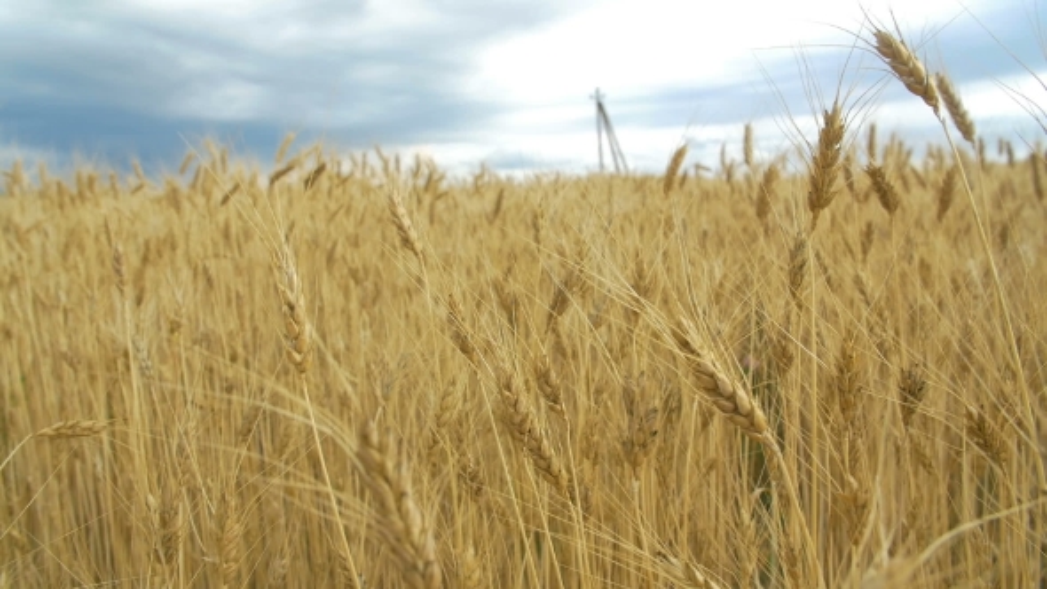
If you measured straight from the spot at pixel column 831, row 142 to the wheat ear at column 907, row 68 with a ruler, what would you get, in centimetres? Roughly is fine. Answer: 9
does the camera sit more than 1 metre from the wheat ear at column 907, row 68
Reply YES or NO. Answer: NO
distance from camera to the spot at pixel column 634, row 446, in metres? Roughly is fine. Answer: 0.57
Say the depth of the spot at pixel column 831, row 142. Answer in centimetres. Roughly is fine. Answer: 62
